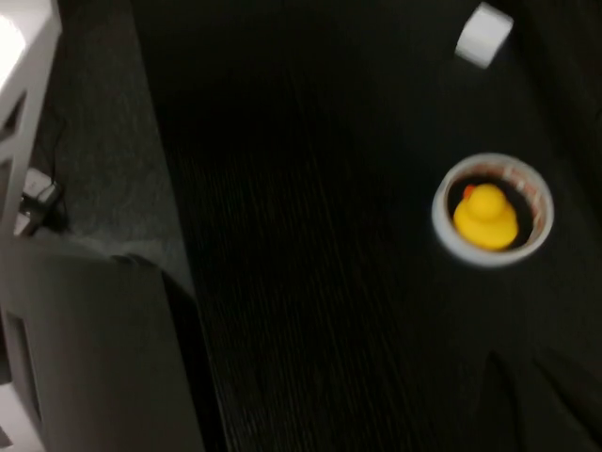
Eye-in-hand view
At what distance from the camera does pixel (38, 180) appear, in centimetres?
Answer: 125.3 cm
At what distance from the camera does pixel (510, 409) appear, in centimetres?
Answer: 44.0 cm
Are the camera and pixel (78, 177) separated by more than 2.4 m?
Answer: no
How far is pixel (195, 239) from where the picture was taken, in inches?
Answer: 18.8 in
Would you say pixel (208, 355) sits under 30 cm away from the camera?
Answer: no
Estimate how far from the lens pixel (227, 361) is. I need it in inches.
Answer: 17.6 in
